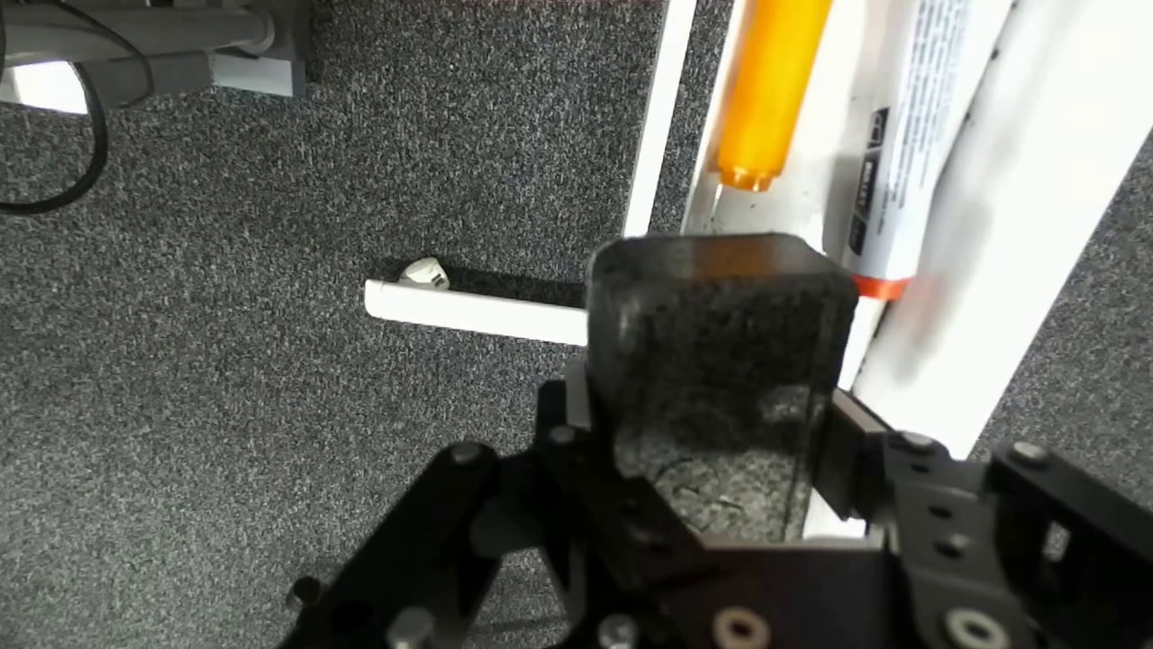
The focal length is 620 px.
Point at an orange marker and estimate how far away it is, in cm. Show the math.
Location: (782, 77)
Opposite edges: (734, 80), (801, 99)
Span in pixels = sqrt((801 - 734)**2 + (99 - 80)**2) = 70 px
True span ~ 1.6 cm
Distance from the camera = focal length * true span / span in pixels = 620 * 1.6 / 70 = 14.2 cm
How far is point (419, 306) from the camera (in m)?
0.95
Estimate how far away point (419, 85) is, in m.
0.89
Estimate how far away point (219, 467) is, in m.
1.22
